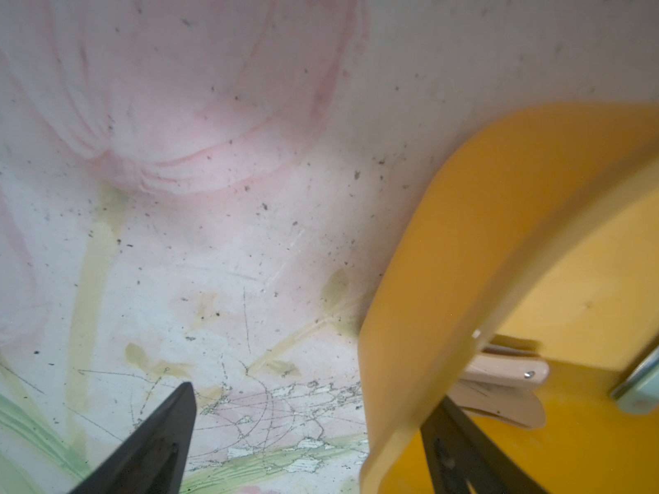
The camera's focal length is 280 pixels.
<question>How close are the fingertips to the folded beige knife at pixel <503, 380>, distance-wise? Use millimeters.</question>
<answer>121 mm.</answer>
